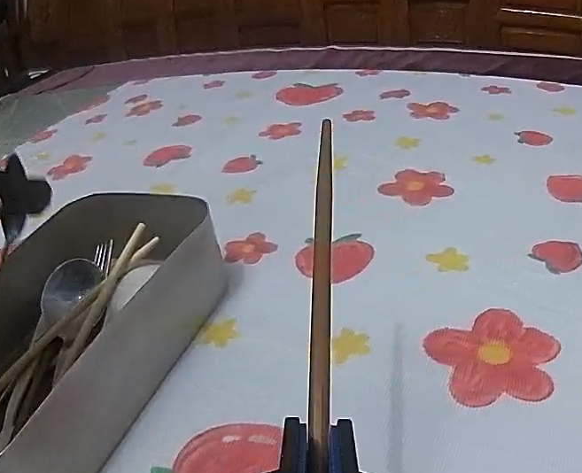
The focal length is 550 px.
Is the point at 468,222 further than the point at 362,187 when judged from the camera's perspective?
No

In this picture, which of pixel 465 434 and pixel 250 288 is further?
pixel 250 288

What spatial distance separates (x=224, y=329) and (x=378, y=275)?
0.097 meters

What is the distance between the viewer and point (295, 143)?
0.514 m

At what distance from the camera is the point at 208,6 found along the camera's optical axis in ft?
4.861

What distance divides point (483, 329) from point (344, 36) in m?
1.195

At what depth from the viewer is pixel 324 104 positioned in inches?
23.68

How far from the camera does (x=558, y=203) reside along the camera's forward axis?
36.4cm

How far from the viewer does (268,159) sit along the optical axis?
0.493 m

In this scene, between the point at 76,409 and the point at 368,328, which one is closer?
the point at 76,409

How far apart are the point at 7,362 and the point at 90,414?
4.84 inches

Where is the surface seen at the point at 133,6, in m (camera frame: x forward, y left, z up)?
(1.602, 0.507, 0.750)

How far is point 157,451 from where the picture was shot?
236mm

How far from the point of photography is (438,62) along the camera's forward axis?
1081 mm

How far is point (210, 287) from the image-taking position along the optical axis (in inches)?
12.26

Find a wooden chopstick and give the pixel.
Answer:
[318,327]

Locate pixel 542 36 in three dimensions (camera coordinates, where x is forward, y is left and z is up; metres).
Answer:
(1.099, -0.564, 0.474)

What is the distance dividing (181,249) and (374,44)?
1159mm
